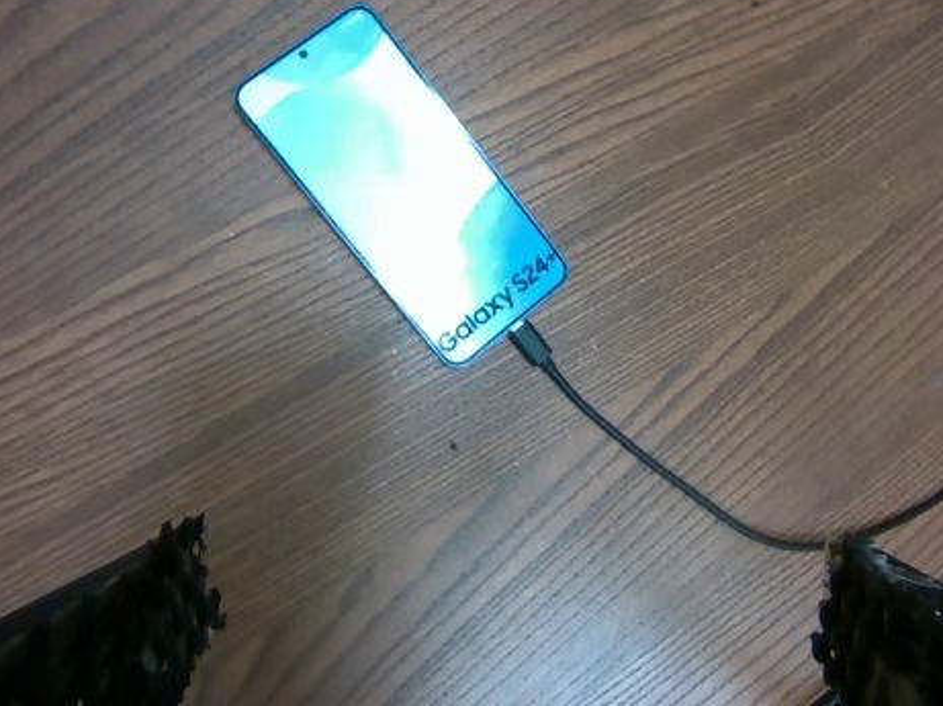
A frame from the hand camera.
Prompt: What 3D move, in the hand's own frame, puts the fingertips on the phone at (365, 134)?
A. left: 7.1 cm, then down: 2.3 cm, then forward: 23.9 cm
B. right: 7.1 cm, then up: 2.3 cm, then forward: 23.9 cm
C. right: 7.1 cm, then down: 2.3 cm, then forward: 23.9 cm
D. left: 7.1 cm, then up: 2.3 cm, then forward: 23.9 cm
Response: D.

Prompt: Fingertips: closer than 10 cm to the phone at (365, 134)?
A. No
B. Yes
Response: A.

